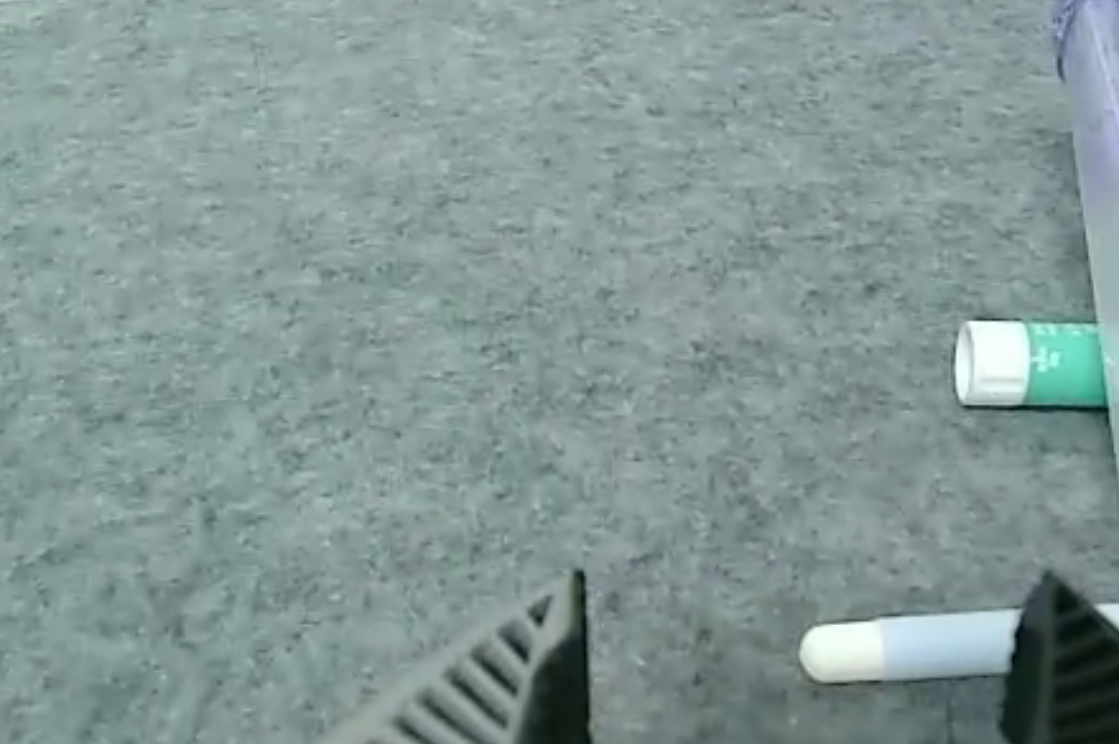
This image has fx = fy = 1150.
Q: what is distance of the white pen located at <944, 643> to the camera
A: 22.2 centimetres
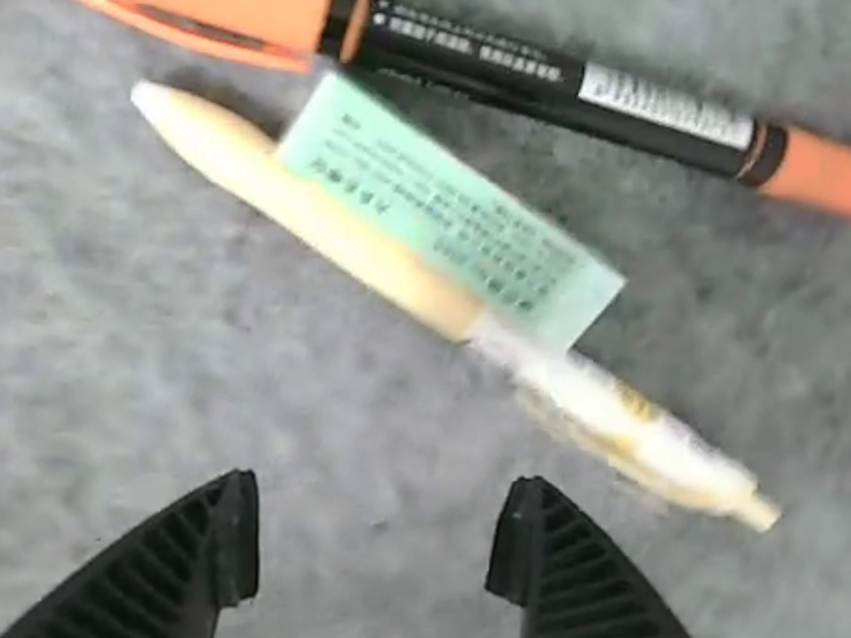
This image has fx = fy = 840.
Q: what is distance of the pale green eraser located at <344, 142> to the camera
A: 13.3 centimetres
